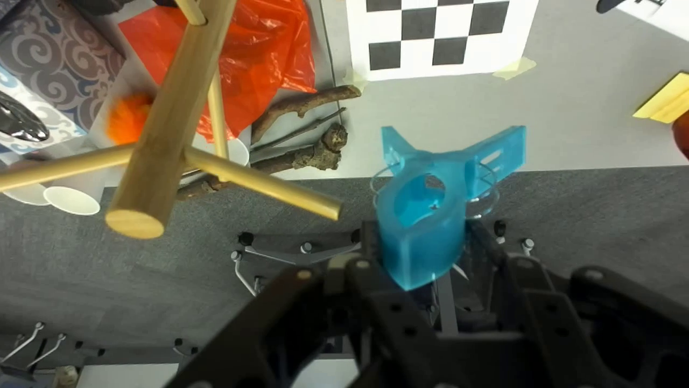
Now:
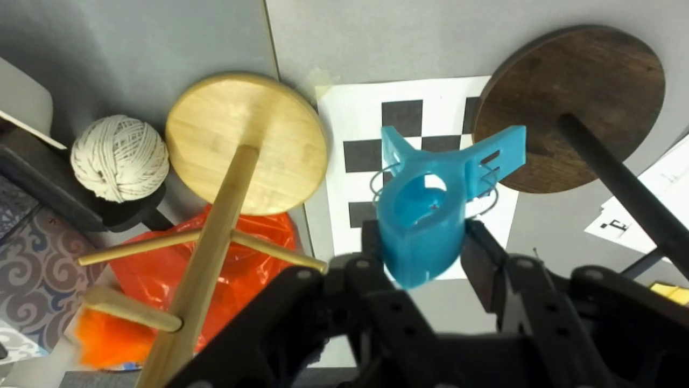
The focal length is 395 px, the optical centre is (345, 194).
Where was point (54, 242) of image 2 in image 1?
[66, 28]
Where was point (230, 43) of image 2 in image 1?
out of view
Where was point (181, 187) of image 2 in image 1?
out of view
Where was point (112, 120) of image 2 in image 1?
out of view
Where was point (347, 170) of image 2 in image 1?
out of view
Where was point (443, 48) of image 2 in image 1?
out of view
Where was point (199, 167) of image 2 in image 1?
out of view
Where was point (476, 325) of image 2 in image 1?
[489, 130]
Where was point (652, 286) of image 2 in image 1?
[675, 78]
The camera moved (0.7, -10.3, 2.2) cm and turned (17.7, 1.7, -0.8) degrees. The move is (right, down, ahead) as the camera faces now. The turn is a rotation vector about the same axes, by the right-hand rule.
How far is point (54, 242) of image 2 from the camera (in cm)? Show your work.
Match in image 1: (66, 28)
Lens distortion: small
Corrected for the turn = (66, 28) rotated by (-17.7, -1.7, 0.8) degrees = (72, 153)
Parallax in y = 153 - 242 = -89 px
Pixels from centre = 153 - 194 = -41 px
Depth = (focal length · move down - pixels from centre · move ahead) / parallax = (395 · (-10.3) - (-41) · 2.2) / (-89) = (-4068.5 - (-90.2)) / (-89) = -3978.3 / (-89) = 44.7 cm
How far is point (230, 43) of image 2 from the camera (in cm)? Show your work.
Match in image 1: out of view, so can't triangulate
Depth by eye ≈ 34.7 cm
